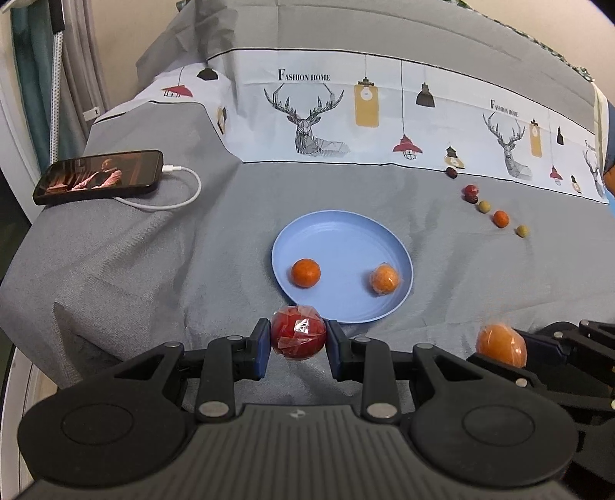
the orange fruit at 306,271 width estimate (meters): 0.04
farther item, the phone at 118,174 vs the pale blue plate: pale blue plate
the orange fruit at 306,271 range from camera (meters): 0.37
